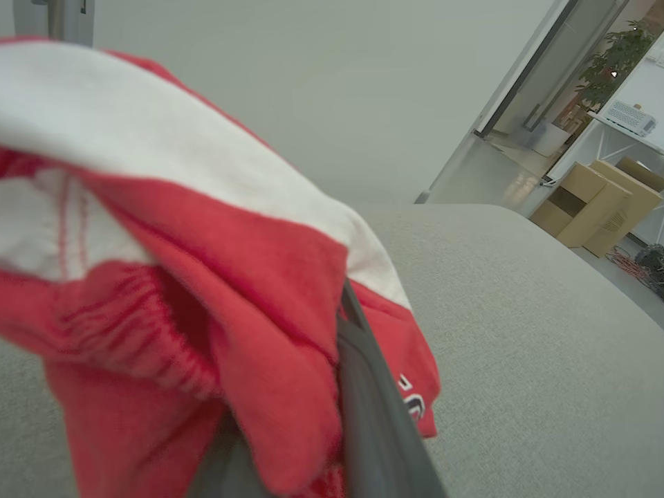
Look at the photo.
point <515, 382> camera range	39 centimetres.
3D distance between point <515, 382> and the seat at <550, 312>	22 centimetres.
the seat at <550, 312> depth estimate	56 centimetres.
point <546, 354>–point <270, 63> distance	61 centimetres.
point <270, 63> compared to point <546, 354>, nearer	Point <546, 354>.
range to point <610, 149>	301 centimetres.
